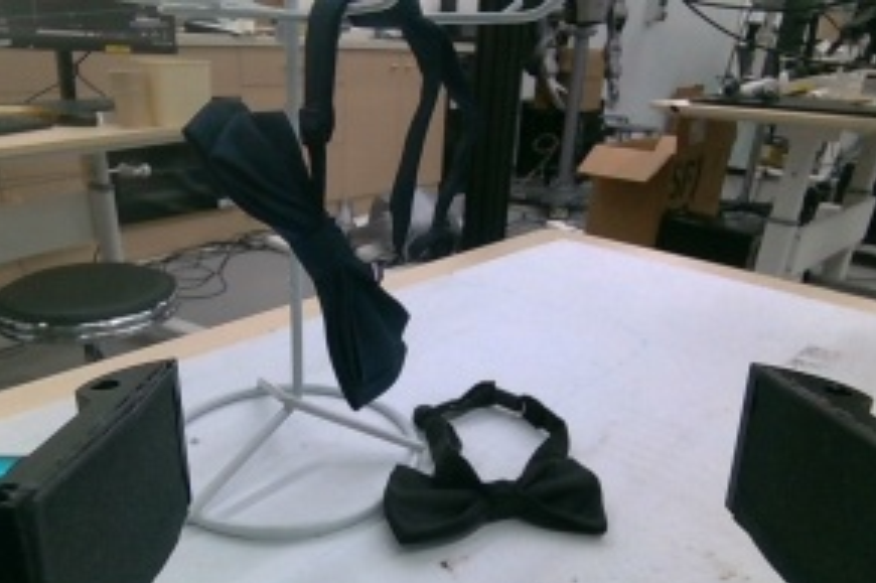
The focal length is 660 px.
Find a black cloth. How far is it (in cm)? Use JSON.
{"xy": [243, 143], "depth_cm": 21.0}
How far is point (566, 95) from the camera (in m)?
3.430
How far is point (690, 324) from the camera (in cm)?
51.6
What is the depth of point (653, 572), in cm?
27.0
